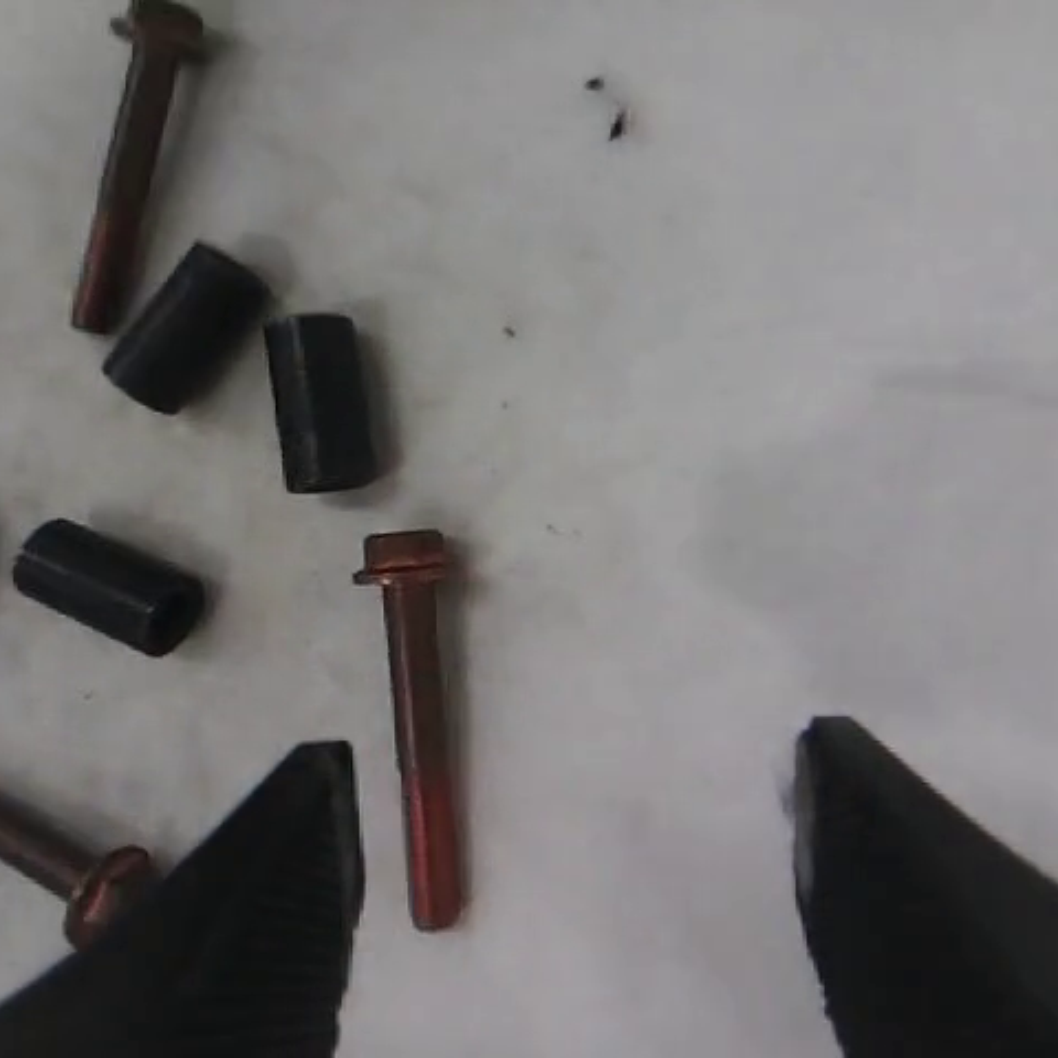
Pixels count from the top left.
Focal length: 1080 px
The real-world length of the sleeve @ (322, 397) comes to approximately 3.6 centimeters.
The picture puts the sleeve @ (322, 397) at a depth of 21.6 centimeters.
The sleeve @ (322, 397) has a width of 1.9 centimeters.
